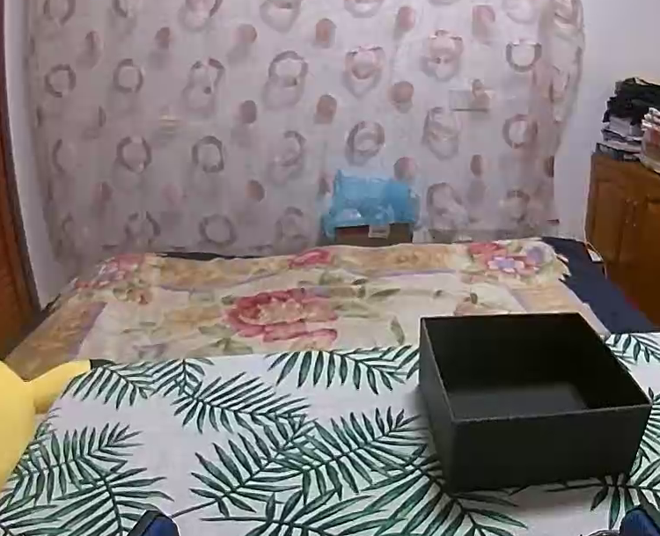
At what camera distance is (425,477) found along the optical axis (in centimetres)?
31.4

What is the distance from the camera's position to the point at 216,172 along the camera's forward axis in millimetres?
2154

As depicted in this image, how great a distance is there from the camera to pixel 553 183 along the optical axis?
84.36 inches

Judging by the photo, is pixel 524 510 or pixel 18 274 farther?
pixel 18 274

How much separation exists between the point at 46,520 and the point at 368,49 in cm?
206.1

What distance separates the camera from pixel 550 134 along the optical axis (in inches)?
83.37

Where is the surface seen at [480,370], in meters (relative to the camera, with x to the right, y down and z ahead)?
(0.116, 0.077, 0.400)

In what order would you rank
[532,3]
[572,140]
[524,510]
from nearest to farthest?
[524,510]
[532,3]
[572,140]

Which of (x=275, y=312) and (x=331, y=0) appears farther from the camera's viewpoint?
(x=331, y=0)

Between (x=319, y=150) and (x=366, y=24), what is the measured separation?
549 mm

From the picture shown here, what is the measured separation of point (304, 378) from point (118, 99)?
6.477 feet

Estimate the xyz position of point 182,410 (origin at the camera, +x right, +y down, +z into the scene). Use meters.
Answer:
(-0.116, 0.106, 0.399)

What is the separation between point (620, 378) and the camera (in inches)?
12.45

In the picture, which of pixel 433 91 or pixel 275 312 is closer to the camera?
pixel 275 312

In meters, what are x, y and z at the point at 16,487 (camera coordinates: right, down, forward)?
(-0.228, 0.141, 0.314)

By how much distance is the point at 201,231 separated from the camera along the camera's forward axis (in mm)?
2224

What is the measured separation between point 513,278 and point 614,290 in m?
0.28

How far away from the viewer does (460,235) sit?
223.1 cm

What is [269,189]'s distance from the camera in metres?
2.19

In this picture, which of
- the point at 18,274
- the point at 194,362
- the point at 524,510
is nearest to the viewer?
the point at 524,510

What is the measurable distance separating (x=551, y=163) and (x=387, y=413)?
79.88 inches

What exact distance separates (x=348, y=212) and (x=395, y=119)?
42.9 centimetres

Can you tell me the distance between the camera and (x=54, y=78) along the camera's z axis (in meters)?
1.98
